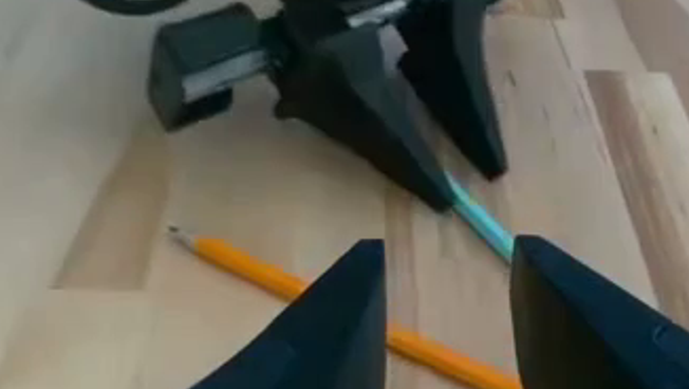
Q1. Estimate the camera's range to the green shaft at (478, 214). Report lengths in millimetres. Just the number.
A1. 266

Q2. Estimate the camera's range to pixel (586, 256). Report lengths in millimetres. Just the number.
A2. 260

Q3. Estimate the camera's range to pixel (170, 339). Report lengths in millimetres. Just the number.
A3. 231

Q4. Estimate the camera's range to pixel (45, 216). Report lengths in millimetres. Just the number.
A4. 259

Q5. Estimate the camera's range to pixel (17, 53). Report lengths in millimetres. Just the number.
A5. 316

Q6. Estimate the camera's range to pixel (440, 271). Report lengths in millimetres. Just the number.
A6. 253

